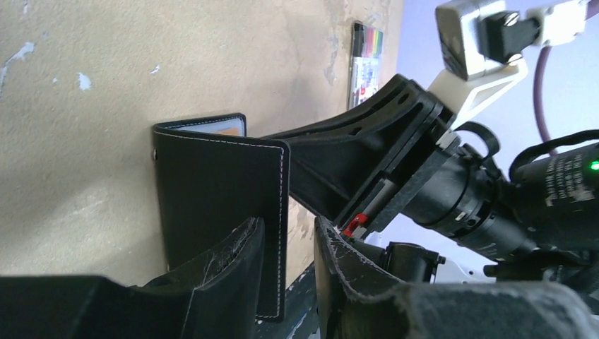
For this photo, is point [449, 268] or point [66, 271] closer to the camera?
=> It looks like point [66, 271] is nearer.
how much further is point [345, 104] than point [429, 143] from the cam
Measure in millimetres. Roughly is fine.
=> 247 millimeters farther.
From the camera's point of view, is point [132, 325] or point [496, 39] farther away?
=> Point [496, 39], I'd say.
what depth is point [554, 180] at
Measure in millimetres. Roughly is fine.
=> That's 162 millimeters.
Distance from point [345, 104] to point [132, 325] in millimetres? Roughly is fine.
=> That's roughly 405 millimeters.
